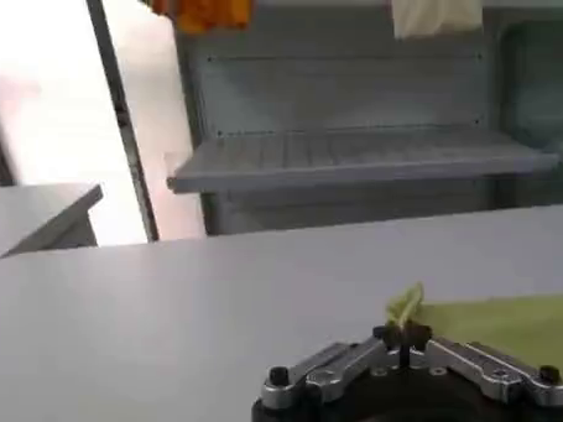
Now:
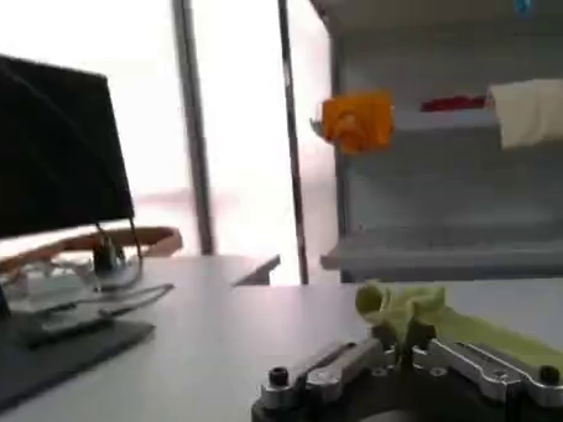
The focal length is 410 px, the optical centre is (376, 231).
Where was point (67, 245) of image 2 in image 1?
out of view
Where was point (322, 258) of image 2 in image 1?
[170, 178]
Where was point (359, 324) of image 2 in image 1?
[231, 323]
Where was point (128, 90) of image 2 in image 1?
out of view
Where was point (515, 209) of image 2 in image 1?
[399, 110]
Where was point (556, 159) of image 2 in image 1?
[442, 52]
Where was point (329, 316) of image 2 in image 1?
[181, 309]
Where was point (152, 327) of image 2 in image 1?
out of view
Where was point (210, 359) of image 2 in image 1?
out of view
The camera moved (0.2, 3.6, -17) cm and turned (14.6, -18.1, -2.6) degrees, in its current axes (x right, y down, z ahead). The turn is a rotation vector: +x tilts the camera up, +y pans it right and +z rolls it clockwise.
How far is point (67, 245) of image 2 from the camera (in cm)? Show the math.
Match in image 1: out of view, so can't triangulate
Estimated depth ≈ 165.2 cm
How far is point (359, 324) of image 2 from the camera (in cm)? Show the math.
Match in image 1: (231, 323)
Lens distortion: small
With the camera's turn undone = (231, 323) rotated by (-14.6, 18.1, 2.6) degrees = (354, 429)
Parallax in y = 429 - 324 = 105 px
Pixels from centre = 429 - 231 = 198 px
Depth = (focal length · move down - pixels from centre · move ahead) / parallax = (410 · 3.6 - 198 · (-17)) / 105 = (1476 - (-3366)) / 105 = 4842 / 105 = 46.1 cm
